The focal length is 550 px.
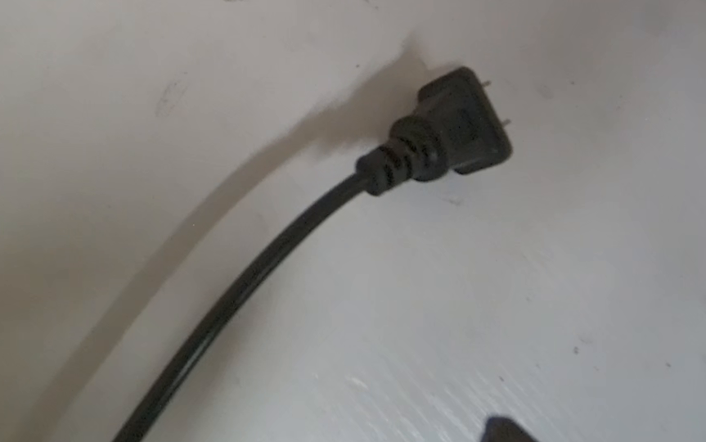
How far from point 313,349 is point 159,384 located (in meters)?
0.041

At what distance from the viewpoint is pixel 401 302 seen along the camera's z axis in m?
0.163

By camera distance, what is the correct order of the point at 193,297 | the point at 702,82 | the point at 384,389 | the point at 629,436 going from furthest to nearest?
the point at 702,82, the point at 629,436, the point at 384,389, the point at 193,297

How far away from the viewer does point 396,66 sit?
172mm

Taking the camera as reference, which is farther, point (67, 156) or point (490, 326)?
point (490, 326)

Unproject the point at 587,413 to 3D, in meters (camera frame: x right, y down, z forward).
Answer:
(0.064, 0.050, 0.193)

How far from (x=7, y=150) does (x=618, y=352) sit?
0.187m

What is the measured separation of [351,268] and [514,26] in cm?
10.2

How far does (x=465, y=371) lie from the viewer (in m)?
0.172

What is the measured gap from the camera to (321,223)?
151mm

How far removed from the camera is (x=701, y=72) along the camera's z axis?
0.246 meters

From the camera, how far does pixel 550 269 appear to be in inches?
7.58

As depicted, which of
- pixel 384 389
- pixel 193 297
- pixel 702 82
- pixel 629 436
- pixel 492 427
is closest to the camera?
pixel 492 427

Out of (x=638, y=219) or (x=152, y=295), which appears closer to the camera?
(x=152, y=295)

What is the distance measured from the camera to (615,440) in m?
0.197

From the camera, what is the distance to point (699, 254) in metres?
0.229

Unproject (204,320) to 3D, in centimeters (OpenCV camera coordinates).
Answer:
(-3.6, 2.2, 13.2)

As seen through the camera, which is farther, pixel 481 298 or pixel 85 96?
pixel 481 298

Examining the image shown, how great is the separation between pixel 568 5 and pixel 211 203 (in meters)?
0.152

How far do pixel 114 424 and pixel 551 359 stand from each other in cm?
12.7

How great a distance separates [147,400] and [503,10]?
161 millimetres

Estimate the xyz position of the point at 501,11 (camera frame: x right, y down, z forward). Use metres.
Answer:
(0.048, -0.067, 0.198)

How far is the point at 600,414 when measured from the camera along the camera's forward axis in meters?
0.195
